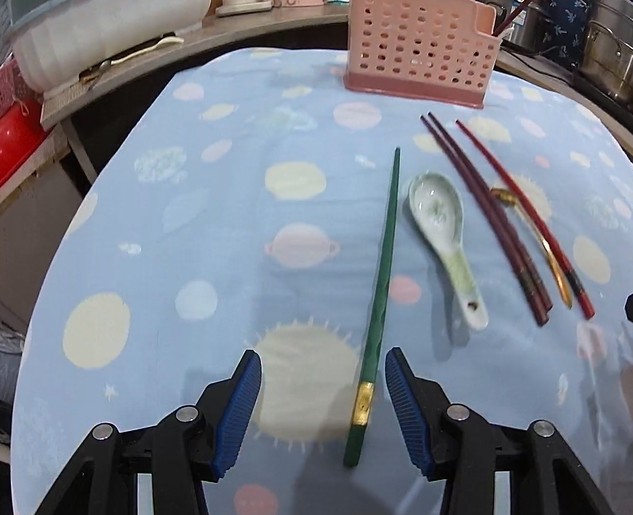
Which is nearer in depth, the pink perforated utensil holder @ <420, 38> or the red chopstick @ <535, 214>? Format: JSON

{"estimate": "red chopstick"}

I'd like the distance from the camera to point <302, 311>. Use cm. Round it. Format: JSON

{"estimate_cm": 16}

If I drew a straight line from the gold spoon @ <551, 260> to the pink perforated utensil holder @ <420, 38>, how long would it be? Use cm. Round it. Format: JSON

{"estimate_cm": 27}

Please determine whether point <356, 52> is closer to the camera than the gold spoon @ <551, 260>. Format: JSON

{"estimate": false}

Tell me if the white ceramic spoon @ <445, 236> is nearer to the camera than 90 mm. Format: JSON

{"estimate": false}

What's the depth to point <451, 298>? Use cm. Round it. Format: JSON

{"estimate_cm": 16}

